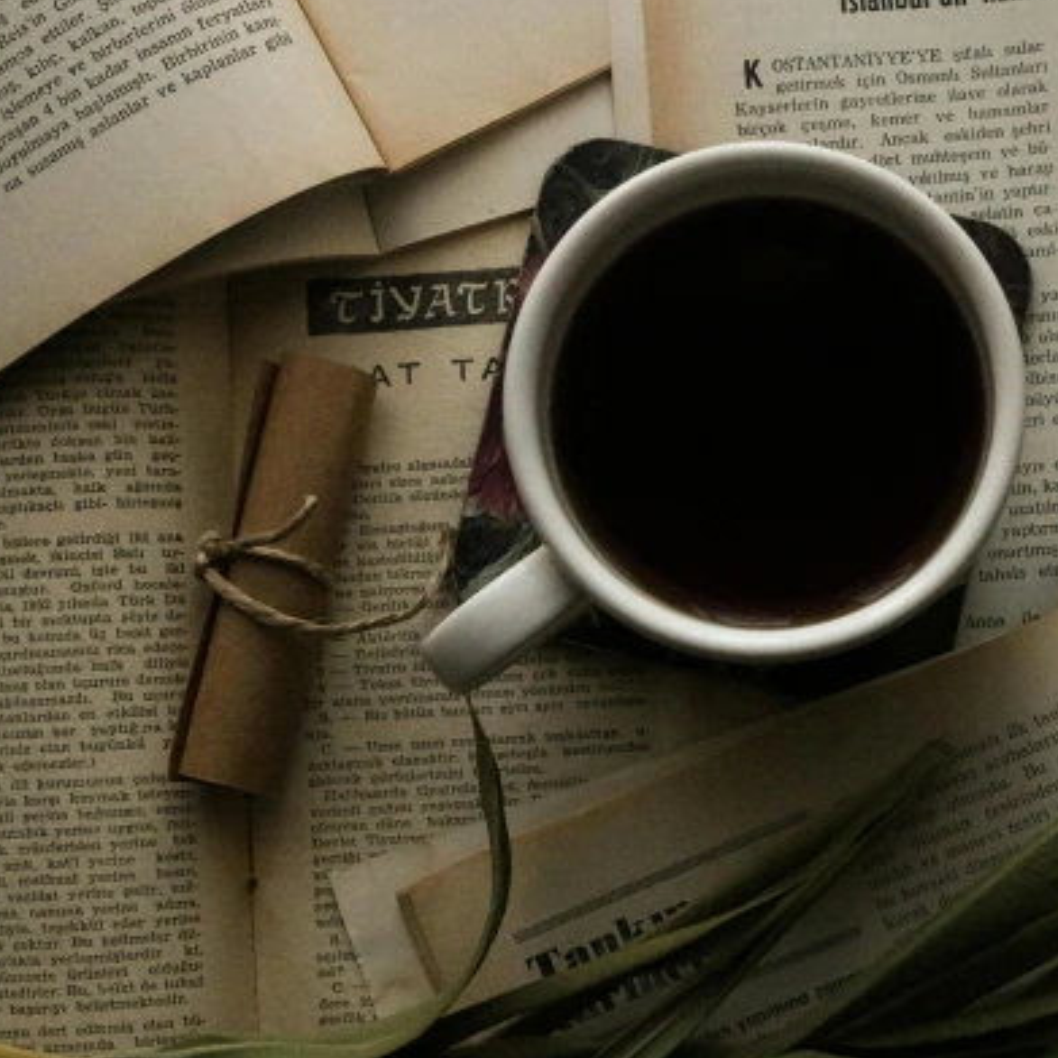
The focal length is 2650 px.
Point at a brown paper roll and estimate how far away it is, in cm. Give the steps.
Position in the image: (236, 648)
Endpoints: (225, 783), (323, 361)
Size in the image = sqrt((323 - 225)**2 + (783 - 361)**2) = 433 px
True size ~ 8.2 cm
Distance = focal length * true size / size in the image = 2650 * 8.2 / 433 = 50.2 cm
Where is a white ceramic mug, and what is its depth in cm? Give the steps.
Position in the image: (542, 474)
Endpoints: (439, 675), (943, 209)
Size in the image = sqrt((943 - 439)**2 + (675 - 209)**2) = 686 px
True size ~ 11.6 cm
Distance = focal length * true size / size in the image = 2650 * 11.6 / 686 = 44.8 cm
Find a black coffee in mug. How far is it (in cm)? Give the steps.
Position in the image: (767, 409)
Endpoints: (550, 442), (983, 382)
Size in the image = sqrt((983 - 550)**2 + (442 - 382)**2) = 437 px
True size ~ 7.7 cm
Distance = focal length * true size / size in the image = 2650 * 7.7 / 437 = 46.7 cm
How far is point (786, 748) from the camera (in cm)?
50.1
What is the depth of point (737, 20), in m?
0.516
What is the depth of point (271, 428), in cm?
50.1
